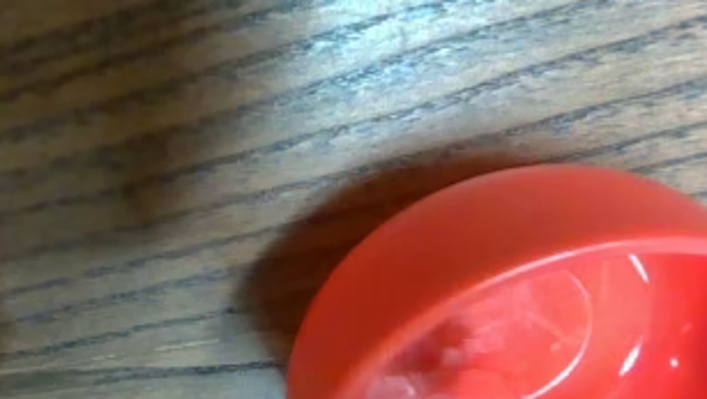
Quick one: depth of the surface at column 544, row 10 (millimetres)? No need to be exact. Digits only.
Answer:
99
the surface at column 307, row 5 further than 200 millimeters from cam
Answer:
No.
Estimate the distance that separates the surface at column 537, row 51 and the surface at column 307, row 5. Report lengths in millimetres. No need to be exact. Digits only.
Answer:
31
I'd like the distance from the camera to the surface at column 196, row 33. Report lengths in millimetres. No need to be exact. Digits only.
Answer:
91
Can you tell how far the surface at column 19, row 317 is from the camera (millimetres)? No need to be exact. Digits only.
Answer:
99
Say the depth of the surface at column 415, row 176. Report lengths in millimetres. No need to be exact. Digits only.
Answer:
103
